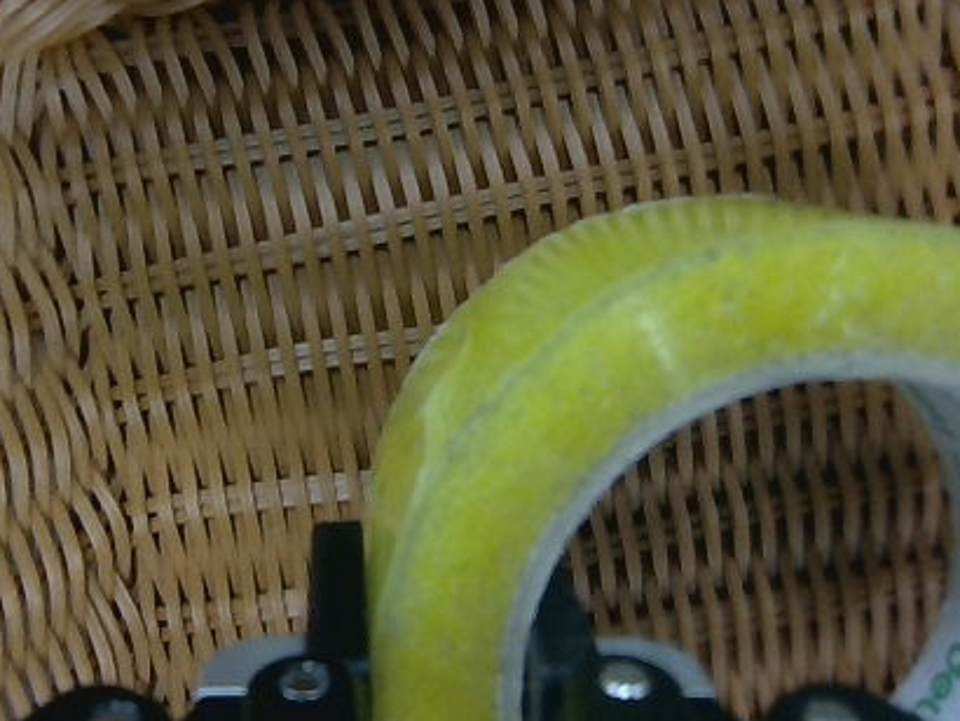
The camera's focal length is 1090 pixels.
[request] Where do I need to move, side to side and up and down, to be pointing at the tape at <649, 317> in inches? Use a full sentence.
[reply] The horizontal and vertical correction to target the tape at <649, 317> is 1.0 inches to the right and 1.8 inches up.
